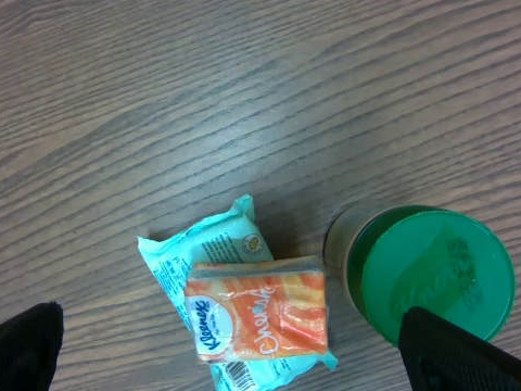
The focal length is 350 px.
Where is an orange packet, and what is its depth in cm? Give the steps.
Pixel: (254, 302)
Endpoints: (189, 314), (325, 305)
Size in the image = √((325 − 189)² + (314 − 305)²) = 136 px
Real size ≈ 6.8 cm
Depth = focal length × real size / size in the image = 350 × 6.8 / 136 = 17.5 cm
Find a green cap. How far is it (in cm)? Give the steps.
Pixel: (437, 265)
Endpoints: (362, 280), (513, 271)
Size in the image = √((513 − 362)² + (280 − 271)²) = 151 px
Real size ≈ 6.2 cm
Depth = focal length × real size / size in the image = 350 × 6.2 / 151 = 14.4 cm
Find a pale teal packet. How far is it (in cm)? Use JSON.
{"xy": [223, 239], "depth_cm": 20.7}
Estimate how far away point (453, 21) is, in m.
0.23
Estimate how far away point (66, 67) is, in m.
0.24
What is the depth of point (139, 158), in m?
0.24
